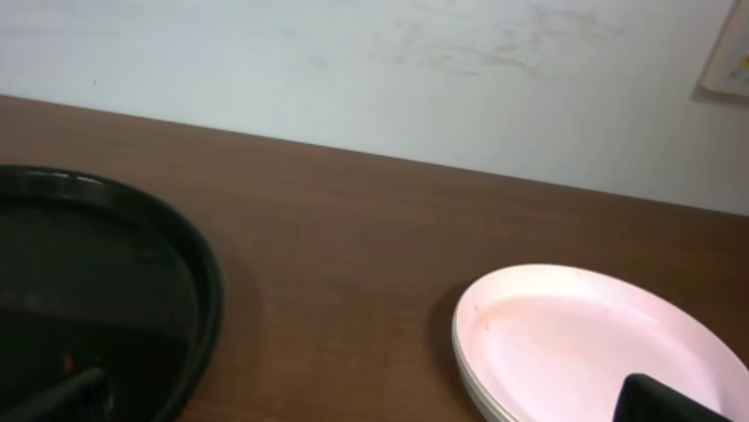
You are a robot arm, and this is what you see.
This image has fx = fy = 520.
[request] Should the TCP slide left or right to align with the round white shallow plate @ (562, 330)?
[reply] Right.
[request] Ignoring left-right and up-down, how far ahead of the fingers along the gripper's axis is the round white shallow plate?
[reply] About 0.243 meters.
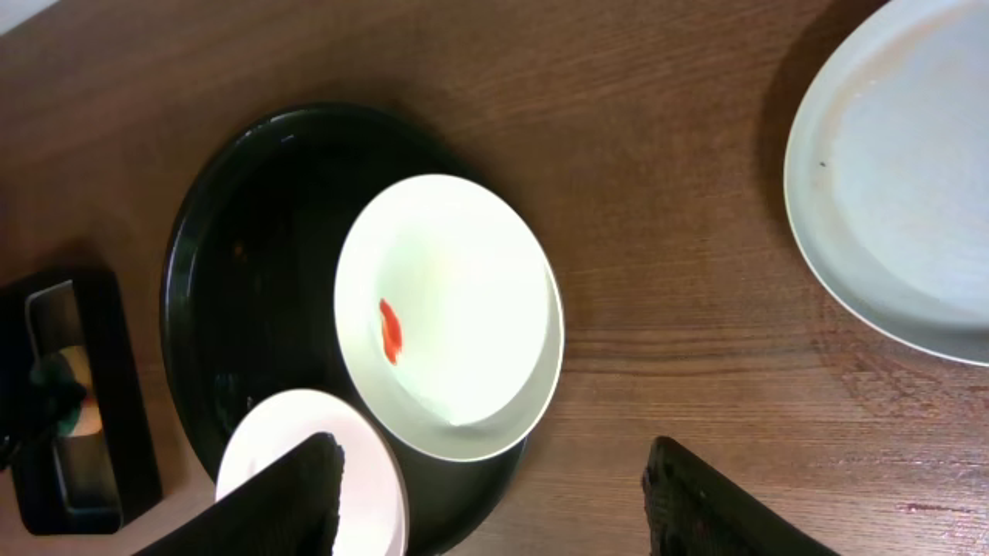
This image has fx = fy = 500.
[request] Should the TCP slide left or right to align with the tray @ (283, 190)?
[reply] Left.
[request] Ignoring left-right and up-down, how far ahead of the fingers along the gripper's axis is the tray @ (283, 190)?
[reply] About 0.336 meters.
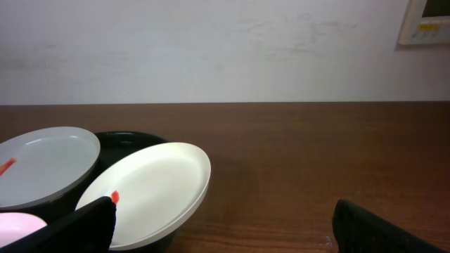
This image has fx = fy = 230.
[request] Should the TCP slide left or right to align with the round white shallow plate @ (158, 178)?
[reply] Left.
[request] Ignoring left-right and up-down, how far ahead of the fingers along the gripper's axis is the round white shallow plate @ (158, 178)?
[reply] About 0.218 meters.
